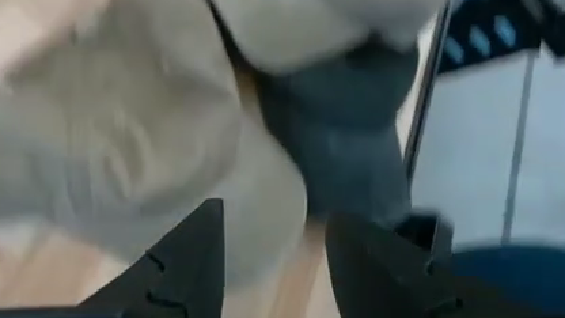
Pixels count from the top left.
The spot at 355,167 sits 38.4 centimetres from the camera.
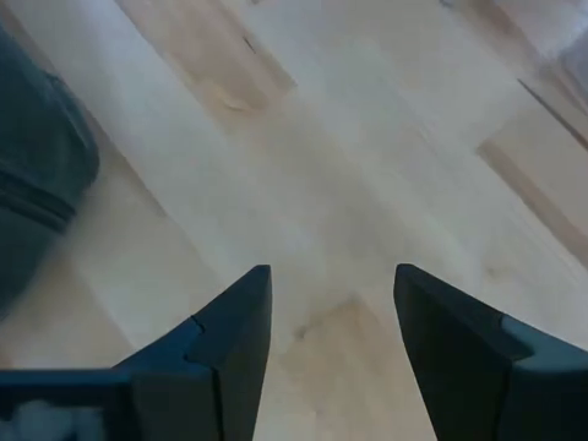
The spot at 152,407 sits 3.7 centimetres from the camera.
